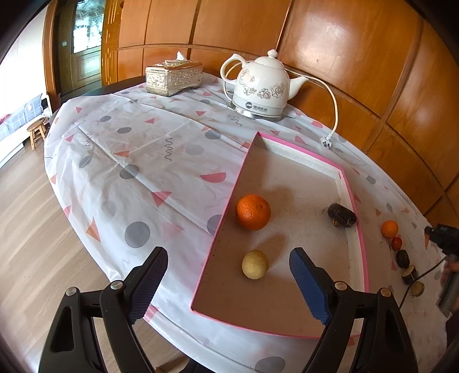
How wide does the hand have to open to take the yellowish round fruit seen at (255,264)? approximately 2.5 cm
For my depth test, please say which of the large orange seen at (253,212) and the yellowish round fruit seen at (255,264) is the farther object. the large orange
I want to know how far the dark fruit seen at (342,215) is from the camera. approximately 20.3 cm
